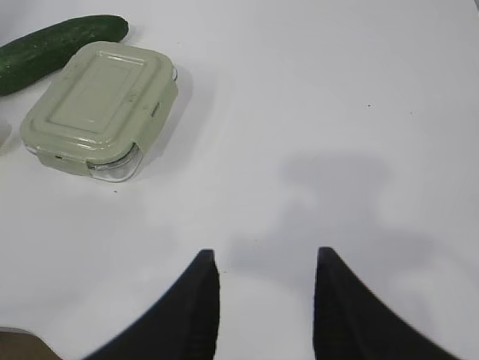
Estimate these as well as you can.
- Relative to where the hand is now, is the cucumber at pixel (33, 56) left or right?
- Left
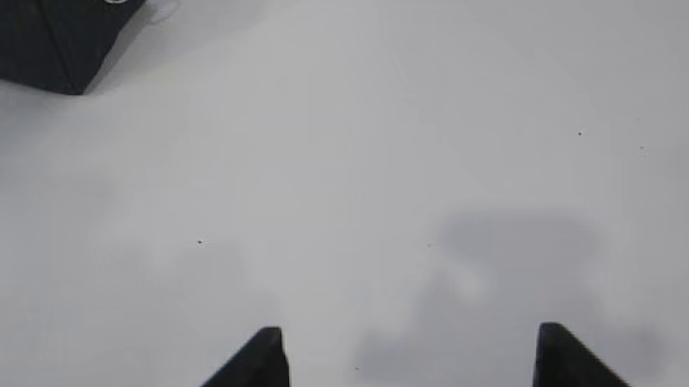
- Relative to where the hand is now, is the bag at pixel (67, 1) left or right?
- Left
